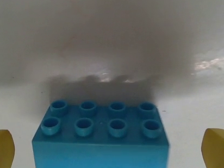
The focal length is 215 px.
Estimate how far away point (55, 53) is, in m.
0.12
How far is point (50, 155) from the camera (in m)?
0.10
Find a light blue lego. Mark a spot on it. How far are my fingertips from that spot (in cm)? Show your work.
Where the fingertips would meet: pixel (107, 140), depth ≈ 9.4 cm
Light blue lego: pixel (100, 140), depth ≈ 9.8 cm
Forward = object depth − fingertip depth = 9.8 − 9.4 = 0.4 cm
Right of the fingertips ≈ -0.3 cm
Down from the fingertips ≈ 0.1 cm
Distance = √(forward² + right² + down²) = √(0.4² + (-0.3)² + 0.1²) = 0.5 cm
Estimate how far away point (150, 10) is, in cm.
10.4
